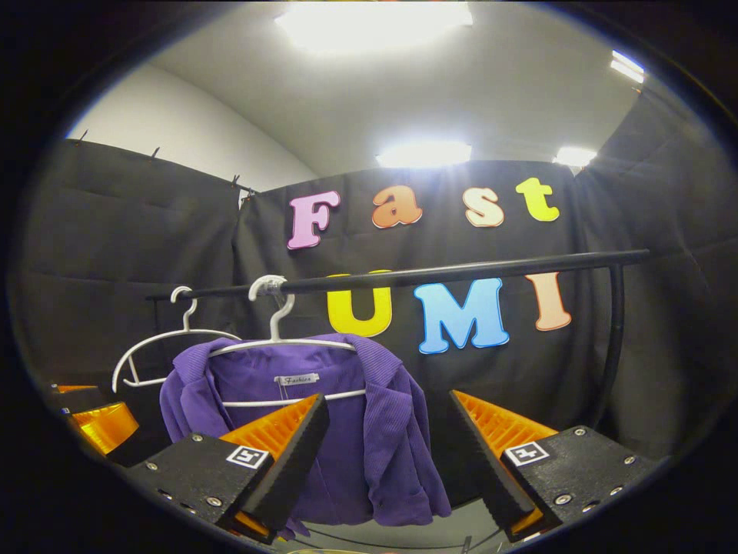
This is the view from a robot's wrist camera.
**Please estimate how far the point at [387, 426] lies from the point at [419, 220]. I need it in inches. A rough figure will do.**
39 in

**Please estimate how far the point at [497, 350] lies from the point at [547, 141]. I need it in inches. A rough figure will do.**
131 in

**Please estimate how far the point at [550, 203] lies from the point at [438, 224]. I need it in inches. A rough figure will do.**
24 in

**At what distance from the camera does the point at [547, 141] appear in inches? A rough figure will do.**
85 in

